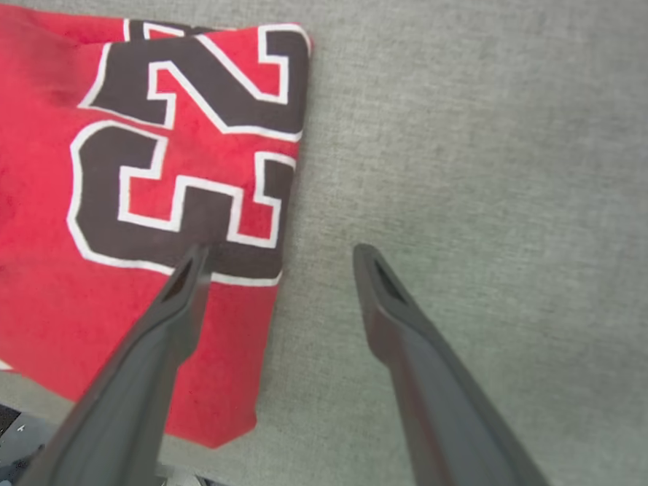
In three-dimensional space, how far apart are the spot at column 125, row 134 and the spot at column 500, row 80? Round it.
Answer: around 0.13 m
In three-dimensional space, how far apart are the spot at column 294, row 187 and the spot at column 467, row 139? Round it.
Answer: around 0.06 m
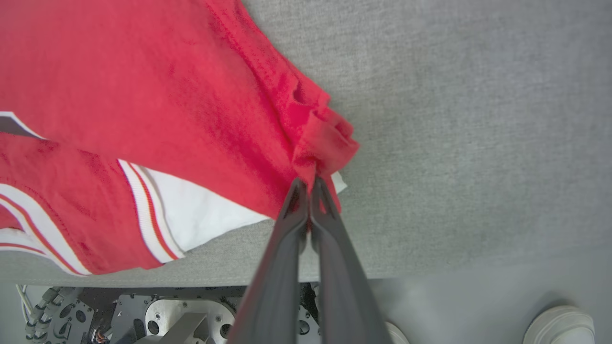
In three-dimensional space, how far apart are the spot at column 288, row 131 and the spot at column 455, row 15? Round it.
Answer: around 0.11 m
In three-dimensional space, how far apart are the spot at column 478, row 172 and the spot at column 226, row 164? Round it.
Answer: around 0.14 m
